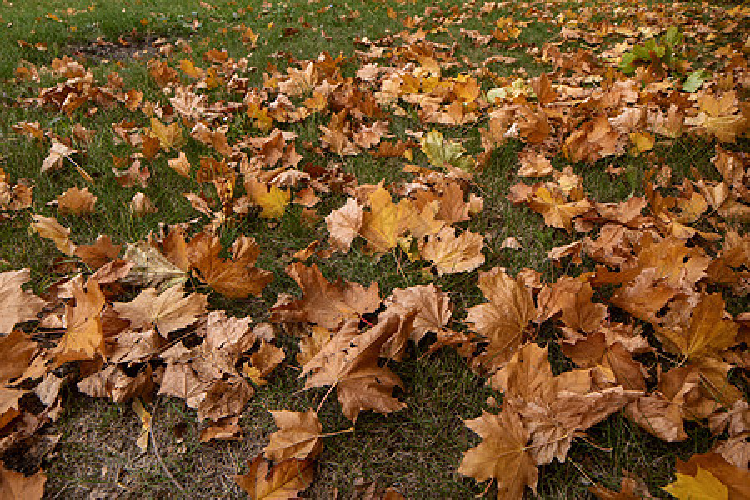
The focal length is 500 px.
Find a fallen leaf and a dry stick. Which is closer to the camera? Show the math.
Fallen leaf: at (162, 309), depth ~ 71.7 cm
Dry stick: at (157, 449), depth ~ 60.7 cm
Comparison: 60.7 < 71.7
Closer to the camera: dry stick
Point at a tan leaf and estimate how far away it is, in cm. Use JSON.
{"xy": [325, 299], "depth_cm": 73.6}
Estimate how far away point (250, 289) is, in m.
0.766
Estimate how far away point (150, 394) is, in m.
0.655
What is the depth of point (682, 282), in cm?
74.2
